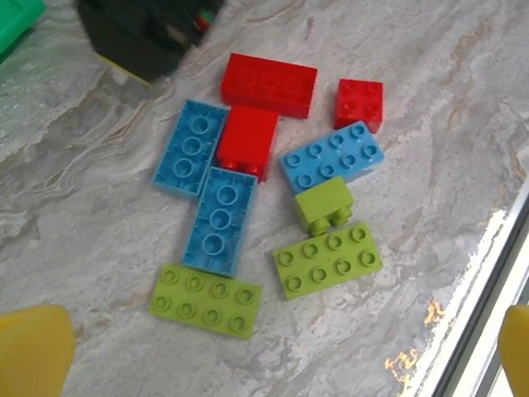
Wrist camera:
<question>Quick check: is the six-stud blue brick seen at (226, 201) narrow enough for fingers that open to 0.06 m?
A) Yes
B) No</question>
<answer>A</answer>
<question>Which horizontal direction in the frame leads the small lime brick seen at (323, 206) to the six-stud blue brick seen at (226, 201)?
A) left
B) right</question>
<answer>A</answer>
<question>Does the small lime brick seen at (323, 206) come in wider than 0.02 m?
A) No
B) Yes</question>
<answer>B</answer>
